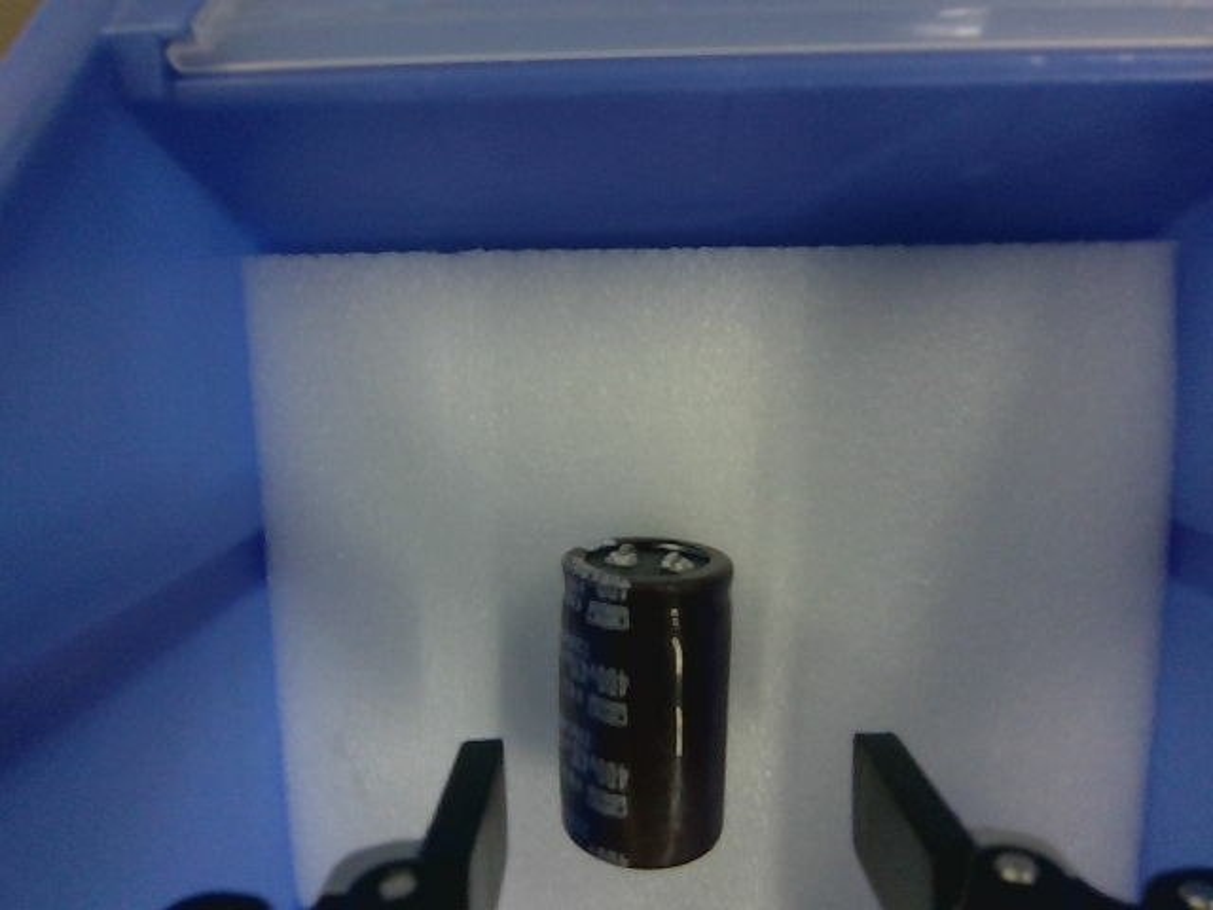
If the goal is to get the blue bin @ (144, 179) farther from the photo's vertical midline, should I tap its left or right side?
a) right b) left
a) right
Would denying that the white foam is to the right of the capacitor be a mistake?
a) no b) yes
b) yes
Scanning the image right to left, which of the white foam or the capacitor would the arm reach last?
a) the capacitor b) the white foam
a) the capacitor
